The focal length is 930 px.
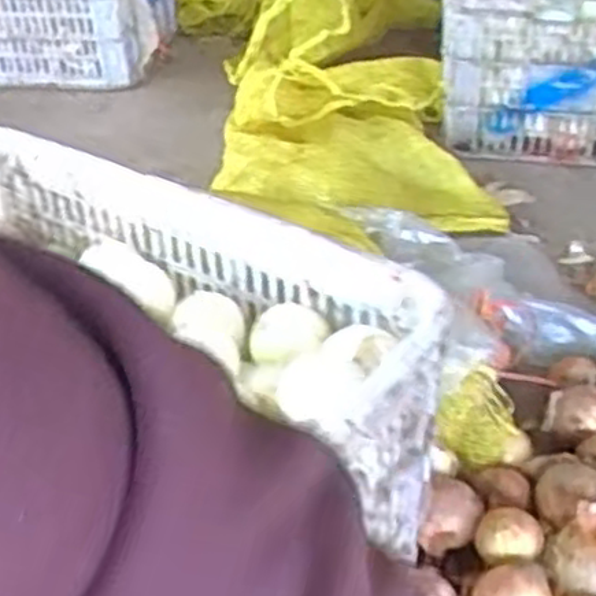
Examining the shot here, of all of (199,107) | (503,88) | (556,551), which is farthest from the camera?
(199,107)

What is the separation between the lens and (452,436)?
847 mm

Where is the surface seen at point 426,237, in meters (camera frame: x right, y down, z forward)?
(0.144, -0.067, 1.029)

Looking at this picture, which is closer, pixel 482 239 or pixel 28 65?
pixel 482 239

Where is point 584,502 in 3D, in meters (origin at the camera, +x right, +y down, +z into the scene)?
(0.231, 0.165, 0.744)

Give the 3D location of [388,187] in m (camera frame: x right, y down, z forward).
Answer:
(0.115, -0.141, 1.177)

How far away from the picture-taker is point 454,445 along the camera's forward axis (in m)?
0.849

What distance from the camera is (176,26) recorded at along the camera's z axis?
1.737 metres

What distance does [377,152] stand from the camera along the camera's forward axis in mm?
1239

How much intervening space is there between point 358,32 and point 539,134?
19.03 inches

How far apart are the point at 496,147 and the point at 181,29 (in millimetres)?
715

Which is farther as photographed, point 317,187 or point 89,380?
point 317,187

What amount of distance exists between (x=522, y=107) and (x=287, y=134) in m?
0.324

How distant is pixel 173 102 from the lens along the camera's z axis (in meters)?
1.529

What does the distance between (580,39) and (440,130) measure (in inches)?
9.60

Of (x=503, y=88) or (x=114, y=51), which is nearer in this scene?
(x=503, y=88)

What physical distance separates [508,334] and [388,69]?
0.605 meters

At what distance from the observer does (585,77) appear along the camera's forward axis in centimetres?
120.1

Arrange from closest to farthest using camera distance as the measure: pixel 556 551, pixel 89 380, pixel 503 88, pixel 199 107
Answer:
pixel 89 380, pixel 556 551, pixel 503 88, pixel 199 107

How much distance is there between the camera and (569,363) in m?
0.913

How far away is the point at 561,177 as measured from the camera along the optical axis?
1245 millimetres

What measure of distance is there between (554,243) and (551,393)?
0.299 metres

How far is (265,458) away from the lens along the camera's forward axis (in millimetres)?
232
